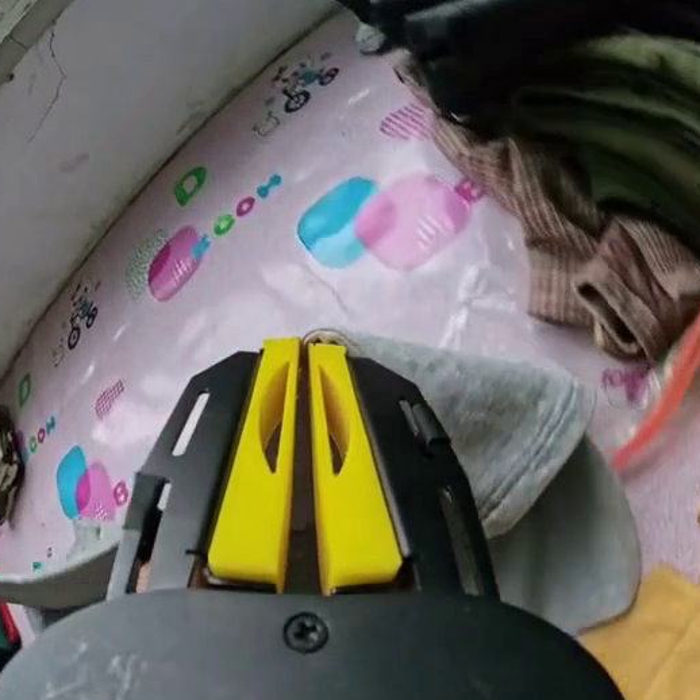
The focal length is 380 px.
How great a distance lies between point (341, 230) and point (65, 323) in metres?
0.80

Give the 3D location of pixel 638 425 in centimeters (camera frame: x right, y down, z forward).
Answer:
(29.9, 7.8, 32.7)

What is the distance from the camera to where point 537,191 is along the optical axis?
36.1 cm

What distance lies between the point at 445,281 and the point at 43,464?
39.48 inches

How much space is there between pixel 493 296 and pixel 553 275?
0.255 feet

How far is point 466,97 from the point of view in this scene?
13.61 inches

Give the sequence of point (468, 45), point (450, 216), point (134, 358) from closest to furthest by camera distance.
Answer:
1. point (468, 45)
2. point (450, 216)
3. point (134, 358)

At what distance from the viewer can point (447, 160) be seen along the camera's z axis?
49.9 centimetres

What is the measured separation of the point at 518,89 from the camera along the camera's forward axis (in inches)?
12.92

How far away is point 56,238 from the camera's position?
29.57 inches

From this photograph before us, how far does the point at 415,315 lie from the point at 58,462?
861mm

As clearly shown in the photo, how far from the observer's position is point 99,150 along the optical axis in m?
0.67

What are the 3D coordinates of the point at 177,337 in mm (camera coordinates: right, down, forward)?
(-305, -22, 627)

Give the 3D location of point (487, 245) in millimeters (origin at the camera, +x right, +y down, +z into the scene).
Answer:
(172, -127, 446)

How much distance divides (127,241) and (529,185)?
0.84 meters

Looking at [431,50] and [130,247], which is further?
[130,247]

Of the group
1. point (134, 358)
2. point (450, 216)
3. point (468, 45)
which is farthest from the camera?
point (134, 358)

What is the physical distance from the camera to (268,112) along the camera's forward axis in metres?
0.69

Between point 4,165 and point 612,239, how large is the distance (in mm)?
1061

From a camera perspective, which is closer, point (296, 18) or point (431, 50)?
point (431, 50)

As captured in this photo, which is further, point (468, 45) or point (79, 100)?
point (79, 100)

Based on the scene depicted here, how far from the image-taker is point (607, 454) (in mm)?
333

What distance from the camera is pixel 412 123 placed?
1.767ft
